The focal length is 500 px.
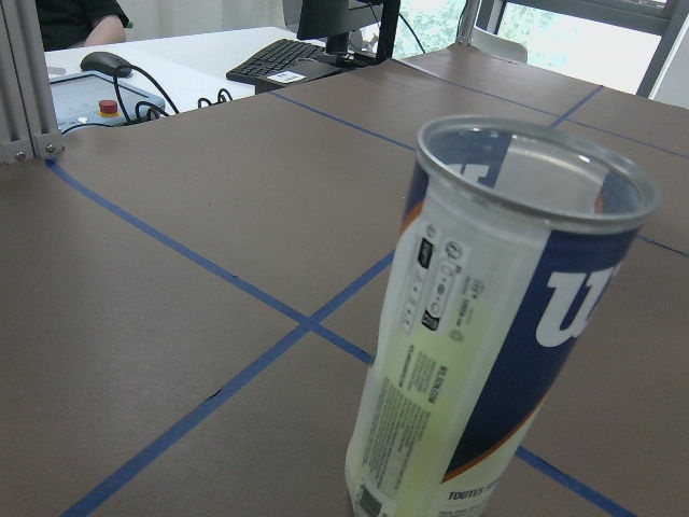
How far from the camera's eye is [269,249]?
0.469 meters

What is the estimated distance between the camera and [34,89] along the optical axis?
0.508 metres

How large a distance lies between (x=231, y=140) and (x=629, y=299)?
1.634 ft

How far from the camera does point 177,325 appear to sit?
1.221 ft

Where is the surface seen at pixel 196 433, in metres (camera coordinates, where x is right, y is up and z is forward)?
(-0.089, -0.104, 0.302)

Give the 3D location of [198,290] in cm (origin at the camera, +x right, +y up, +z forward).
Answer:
(-11.9, -2.4, 40.7)

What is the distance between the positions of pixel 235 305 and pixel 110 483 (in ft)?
0.523

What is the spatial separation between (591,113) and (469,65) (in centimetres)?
32.4

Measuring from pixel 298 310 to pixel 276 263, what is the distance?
0.215ft

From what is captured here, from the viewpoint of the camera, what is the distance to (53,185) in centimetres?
50.3

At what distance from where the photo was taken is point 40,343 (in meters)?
0.339

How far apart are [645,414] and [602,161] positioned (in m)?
0.275

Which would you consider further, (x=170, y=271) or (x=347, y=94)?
(x=347, y=94)

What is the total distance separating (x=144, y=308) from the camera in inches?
15.04

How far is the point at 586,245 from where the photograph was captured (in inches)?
5.74

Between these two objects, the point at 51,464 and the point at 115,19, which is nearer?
the point at 51,464

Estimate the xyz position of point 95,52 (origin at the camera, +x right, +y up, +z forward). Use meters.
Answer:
(-0.555, 0.464, 1.108)

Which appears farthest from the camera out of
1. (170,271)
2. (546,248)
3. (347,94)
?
(347,94)

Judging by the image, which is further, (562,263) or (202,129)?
(202,129)

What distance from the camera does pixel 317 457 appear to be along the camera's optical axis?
30.0 centimetres

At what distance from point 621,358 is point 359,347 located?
0.222 metres

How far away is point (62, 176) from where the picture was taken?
0.521m

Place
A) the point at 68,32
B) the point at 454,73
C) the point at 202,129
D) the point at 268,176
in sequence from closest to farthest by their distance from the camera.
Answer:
the point at 268,176
the point at 202,129
the point at 454,73
the point at 68,32
